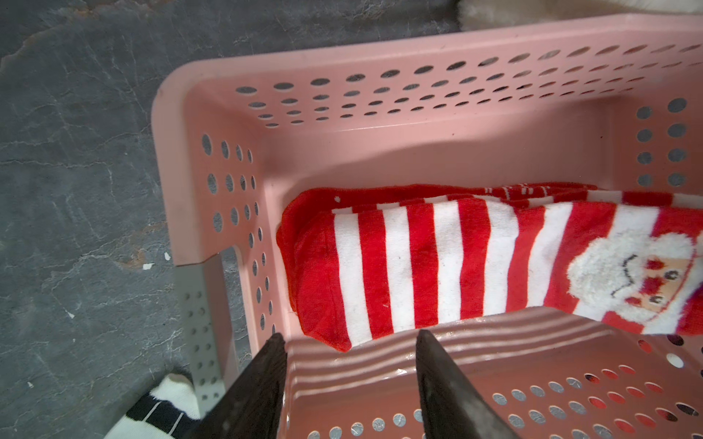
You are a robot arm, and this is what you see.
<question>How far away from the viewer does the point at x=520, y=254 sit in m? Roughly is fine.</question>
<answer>The depth is 0.14 m.</answer>
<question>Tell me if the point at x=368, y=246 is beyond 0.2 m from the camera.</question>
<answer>no</answer>
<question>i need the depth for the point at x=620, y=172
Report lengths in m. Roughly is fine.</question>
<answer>Estimated at 0.18 m.</answer>
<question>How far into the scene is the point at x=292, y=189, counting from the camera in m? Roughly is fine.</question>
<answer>0.17 m, roughly.</answer>
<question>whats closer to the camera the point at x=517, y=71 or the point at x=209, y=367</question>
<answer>Should be the point at x=209, y=367.</answer>
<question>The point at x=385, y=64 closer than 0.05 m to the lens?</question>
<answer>no</answer>
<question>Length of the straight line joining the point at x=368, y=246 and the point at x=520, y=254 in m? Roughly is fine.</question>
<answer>Around 0.09 m, point to point.</answer>
